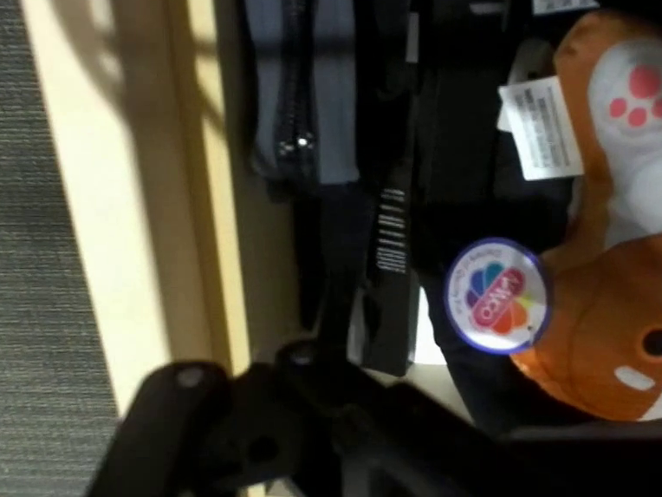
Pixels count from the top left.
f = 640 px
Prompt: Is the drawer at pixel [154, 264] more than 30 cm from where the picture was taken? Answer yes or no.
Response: no

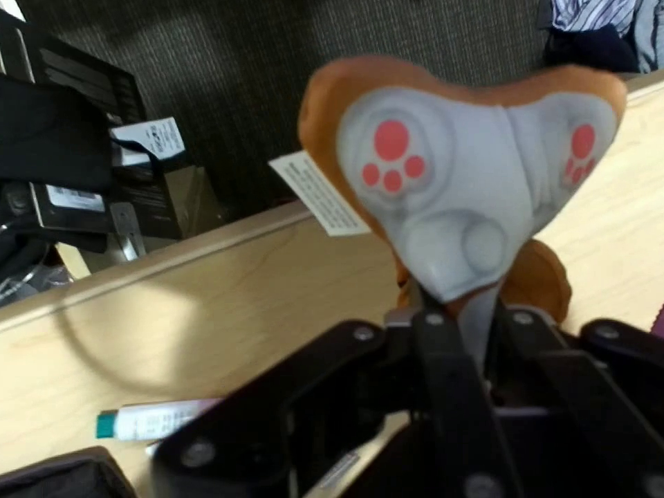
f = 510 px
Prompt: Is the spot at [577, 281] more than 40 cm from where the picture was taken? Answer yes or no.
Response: no

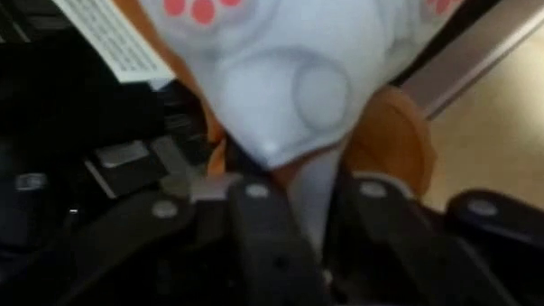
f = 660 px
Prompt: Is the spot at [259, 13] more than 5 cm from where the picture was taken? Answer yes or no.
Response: yes

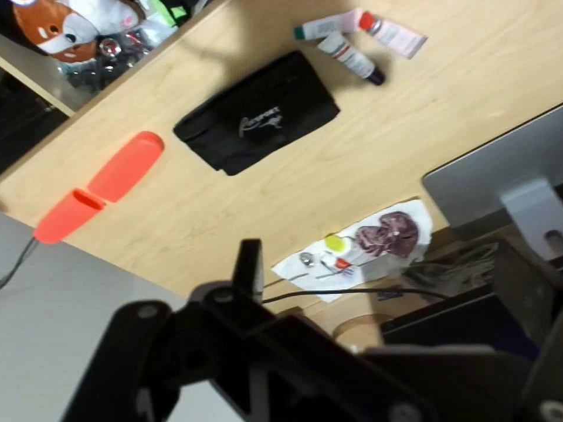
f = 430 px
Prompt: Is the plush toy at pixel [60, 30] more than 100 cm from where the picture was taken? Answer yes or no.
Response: no

